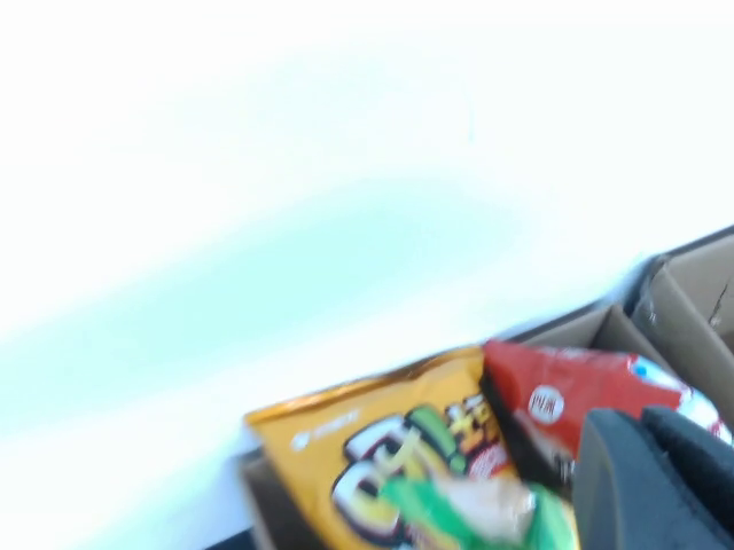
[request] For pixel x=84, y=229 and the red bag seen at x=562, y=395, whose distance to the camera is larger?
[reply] The red bag seen at x=562, y=395.
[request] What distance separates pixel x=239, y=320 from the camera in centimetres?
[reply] 36.9cm.
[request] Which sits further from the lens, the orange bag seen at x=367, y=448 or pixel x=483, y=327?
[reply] Pixel x=483, y=327.
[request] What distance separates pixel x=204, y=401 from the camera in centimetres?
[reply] 41.6cm.
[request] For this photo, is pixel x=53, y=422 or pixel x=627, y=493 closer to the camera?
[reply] Pixel x=627, y=493.
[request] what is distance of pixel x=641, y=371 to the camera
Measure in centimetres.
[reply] 41.0cm.
